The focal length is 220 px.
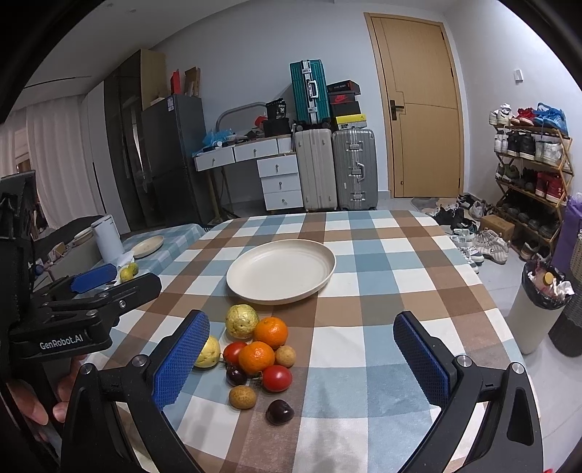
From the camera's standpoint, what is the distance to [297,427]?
0.17m

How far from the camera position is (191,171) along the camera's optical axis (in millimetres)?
2023

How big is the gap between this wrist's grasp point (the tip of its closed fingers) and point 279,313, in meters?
0.21

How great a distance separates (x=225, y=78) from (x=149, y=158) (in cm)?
128.8

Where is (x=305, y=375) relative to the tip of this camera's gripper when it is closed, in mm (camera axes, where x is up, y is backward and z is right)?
(-107, -102, 3)

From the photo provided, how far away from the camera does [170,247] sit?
0.89 m

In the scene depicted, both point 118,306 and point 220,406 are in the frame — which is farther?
point 220,406

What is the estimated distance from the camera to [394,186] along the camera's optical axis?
7.765ft

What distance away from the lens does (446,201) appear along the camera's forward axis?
219.8 centimetres

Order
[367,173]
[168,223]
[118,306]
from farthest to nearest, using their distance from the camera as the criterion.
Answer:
[168,223] > [367,173] > [118,306]

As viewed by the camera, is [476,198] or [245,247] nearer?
[245,247]

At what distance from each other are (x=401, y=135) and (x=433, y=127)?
17.79 inches

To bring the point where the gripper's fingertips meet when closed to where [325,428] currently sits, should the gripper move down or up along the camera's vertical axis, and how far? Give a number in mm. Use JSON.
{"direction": "down", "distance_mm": 138}

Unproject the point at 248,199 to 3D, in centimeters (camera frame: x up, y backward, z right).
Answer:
(62.4, -256.8, -62.9)

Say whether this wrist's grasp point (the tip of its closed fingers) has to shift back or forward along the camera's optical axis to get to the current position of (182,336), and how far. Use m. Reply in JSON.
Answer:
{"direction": "back", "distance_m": 0.046}

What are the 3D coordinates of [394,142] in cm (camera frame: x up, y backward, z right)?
(121.8, -212.2, 103.6)

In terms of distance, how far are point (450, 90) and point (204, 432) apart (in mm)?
3175

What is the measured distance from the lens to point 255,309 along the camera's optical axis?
13.64 inches

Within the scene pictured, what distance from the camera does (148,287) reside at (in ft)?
0.41

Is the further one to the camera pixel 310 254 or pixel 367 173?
pixel 367 173

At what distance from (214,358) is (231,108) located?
2679mm

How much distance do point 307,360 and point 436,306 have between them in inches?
8.20

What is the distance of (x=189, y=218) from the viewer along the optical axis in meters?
2.25

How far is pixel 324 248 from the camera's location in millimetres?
442

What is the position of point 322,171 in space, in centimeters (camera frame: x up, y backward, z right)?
(70.3, -185.8, 17.7)

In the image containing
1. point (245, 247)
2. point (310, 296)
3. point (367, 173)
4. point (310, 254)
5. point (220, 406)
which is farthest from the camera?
point (367, 173)

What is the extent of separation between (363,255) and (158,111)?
2562 millimetres
